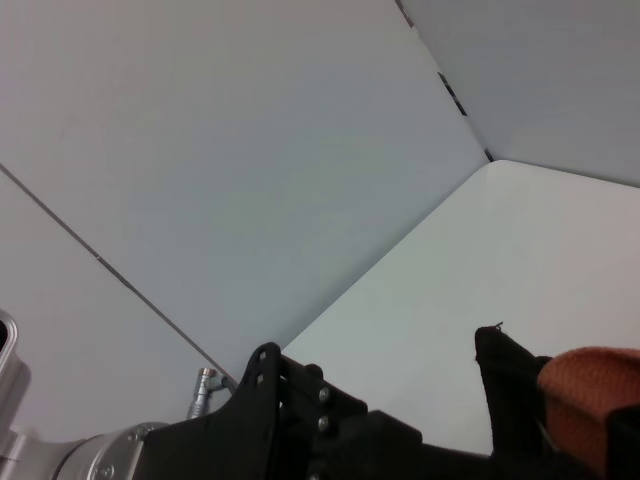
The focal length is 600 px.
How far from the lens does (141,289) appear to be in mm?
627

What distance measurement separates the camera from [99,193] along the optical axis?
585 millimetres

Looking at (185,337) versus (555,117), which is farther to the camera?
(185,337)

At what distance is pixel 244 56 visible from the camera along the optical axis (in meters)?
0.60

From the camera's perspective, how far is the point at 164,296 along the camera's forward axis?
0.64 m

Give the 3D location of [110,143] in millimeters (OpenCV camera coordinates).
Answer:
(-204, -92, 575)

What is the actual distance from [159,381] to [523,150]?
466 millimetres

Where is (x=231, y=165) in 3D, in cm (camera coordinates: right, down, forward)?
(-9.8, -7.8, 62.4)

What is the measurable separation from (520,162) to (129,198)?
41.9 centimetres

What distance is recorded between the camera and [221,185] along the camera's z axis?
62.6 cm

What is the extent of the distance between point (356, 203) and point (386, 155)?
64 millimetres

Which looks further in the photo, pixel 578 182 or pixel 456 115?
pixel 456 115

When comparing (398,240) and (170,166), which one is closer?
(170,166)

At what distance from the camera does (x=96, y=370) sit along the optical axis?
0.63 metres

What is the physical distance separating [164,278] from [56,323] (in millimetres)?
111

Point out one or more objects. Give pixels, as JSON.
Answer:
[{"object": "orange-brown strap", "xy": [589, 395]}]

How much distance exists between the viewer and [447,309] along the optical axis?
56.2 centimetres

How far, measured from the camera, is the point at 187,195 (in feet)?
2.02
